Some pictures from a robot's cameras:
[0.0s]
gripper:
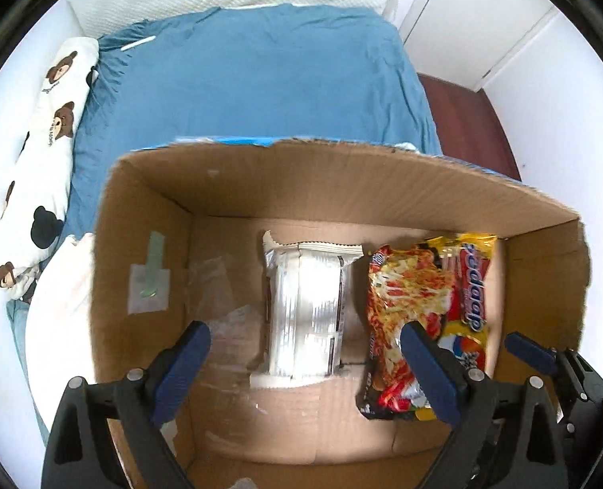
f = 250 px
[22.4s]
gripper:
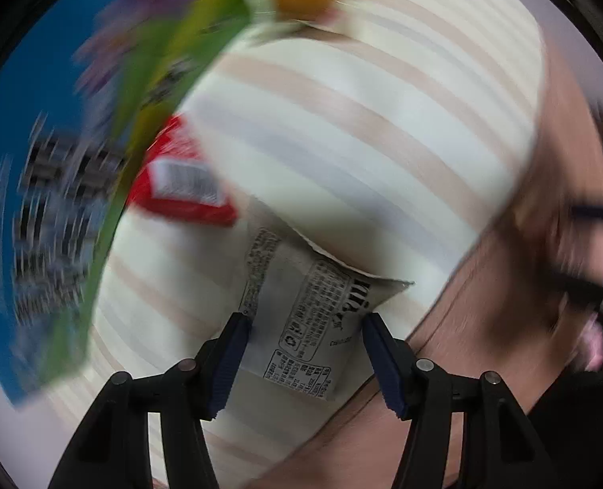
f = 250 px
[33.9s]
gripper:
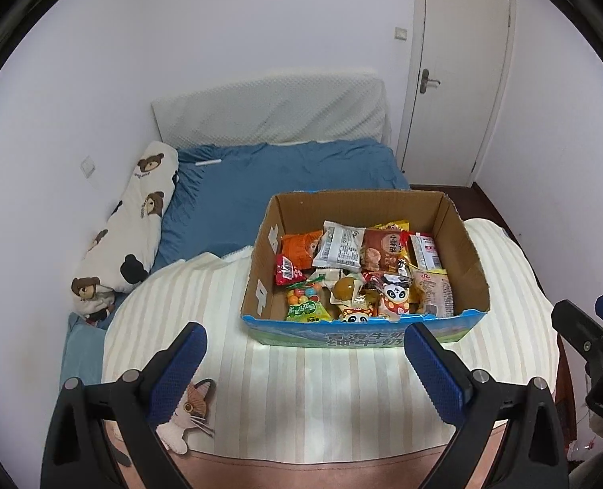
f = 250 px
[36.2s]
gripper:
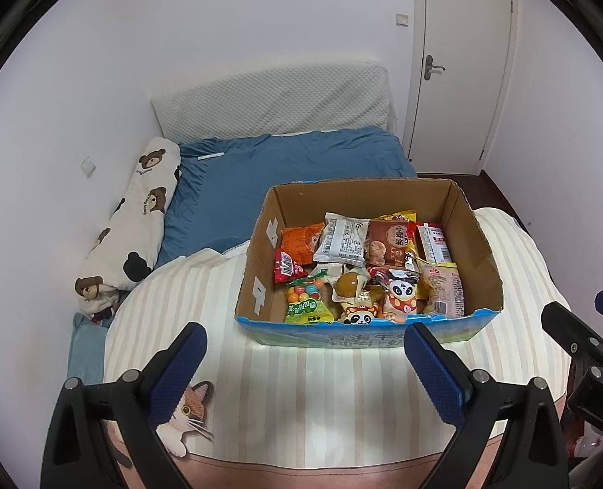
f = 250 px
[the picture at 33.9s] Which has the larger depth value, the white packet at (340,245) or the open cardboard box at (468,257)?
My answer is the white packet.
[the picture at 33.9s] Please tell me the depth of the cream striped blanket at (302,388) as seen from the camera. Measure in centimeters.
The camera is 29.8 centimetres from the cream striped blanket at (302,388).
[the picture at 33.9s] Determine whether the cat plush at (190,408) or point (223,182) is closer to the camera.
The closer one is the cat plush at (190,408).
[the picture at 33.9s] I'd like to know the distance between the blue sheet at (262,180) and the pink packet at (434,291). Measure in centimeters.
I'd say 100.9 centimetres.
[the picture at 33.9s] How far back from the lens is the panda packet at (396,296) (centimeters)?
Approximately 32.7 centimetres.
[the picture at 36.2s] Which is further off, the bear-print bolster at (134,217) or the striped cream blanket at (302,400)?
That would be the bear-print bolster.
